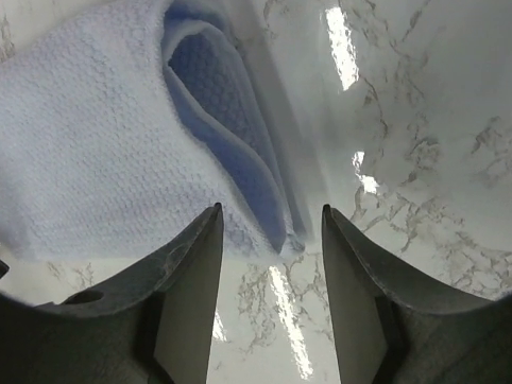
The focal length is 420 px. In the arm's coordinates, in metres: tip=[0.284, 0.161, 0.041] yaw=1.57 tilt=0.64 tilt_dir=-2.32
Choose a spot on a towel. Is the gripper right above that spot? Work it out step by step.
Towel: at (95, 141)
Where the gripper would land: (309, 177)
Gap right in the picture ≈ -0.106 m
Gap up in the picture ≈ 0.003 m
Picture right, in the arm's axes = (cos(yaw), sin(yaw)) = (cos(1.57), sin(1.57)) = (0.001, 1.000)
Picture up, in the arm's axes = (-sin(yaw), cos(yaw)) = (-1.000, 0.001)
Move = gap right * picture right + gap up * picture up = -0.106 * (0.001, 1.000) + 0.003 * (-1.000, 0.001) = (-0.003, -0.106) m
Goal = tip + move = (0.284, 0.161) + (-0.003, -0.106) = (0.281, 0.055) m
Distance to move = sqrt((-0.003)^2 + (-0.106)^2) = 0.106 m
Lined up (within 0.02 m)? 0.106 >= 0.02, so no
